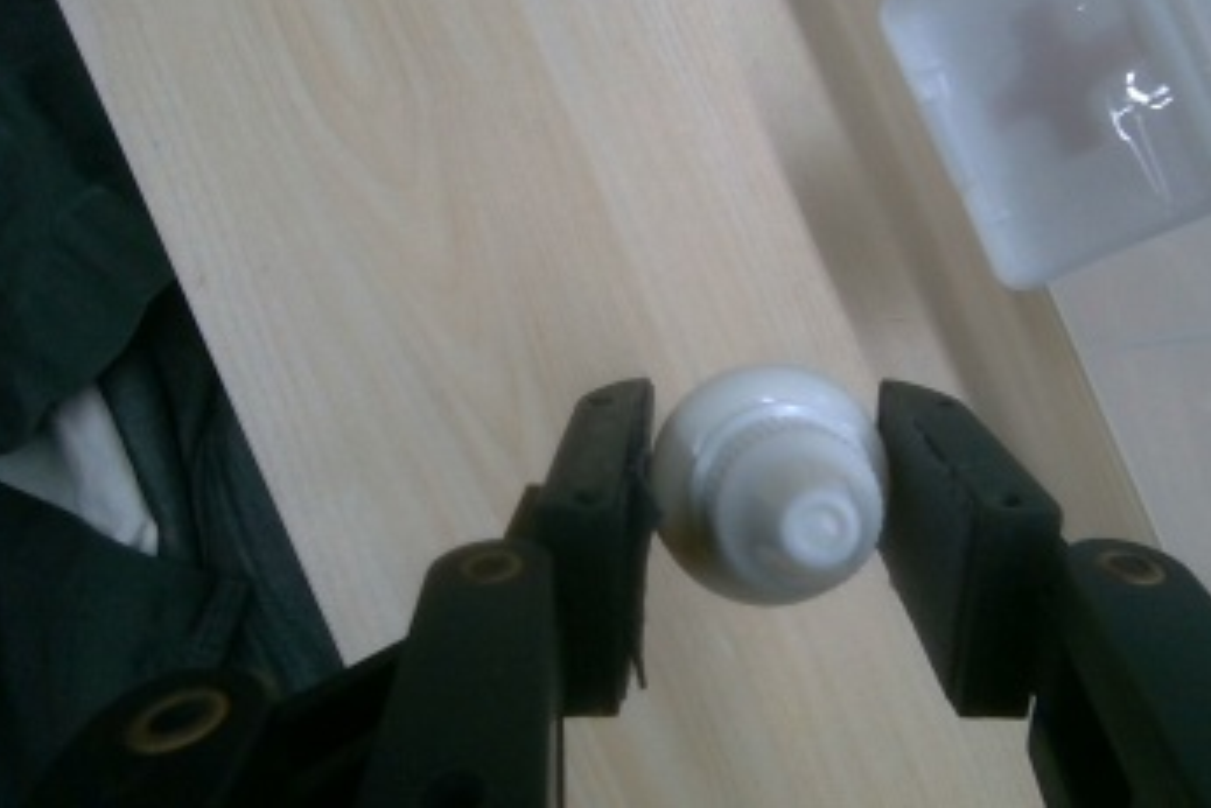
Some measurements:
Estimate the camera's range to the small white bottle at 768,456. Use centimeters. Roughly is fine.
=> 8 cm
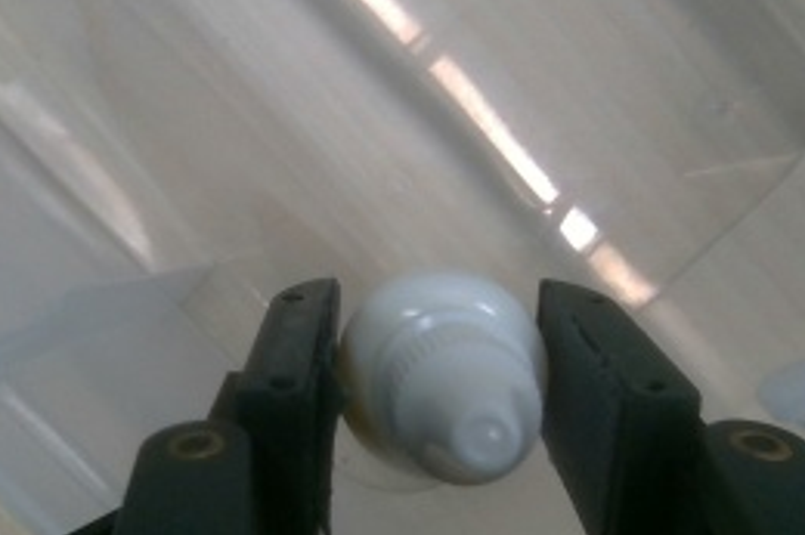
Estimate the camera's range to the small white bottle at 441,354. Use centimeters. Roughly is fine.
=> 8 cm
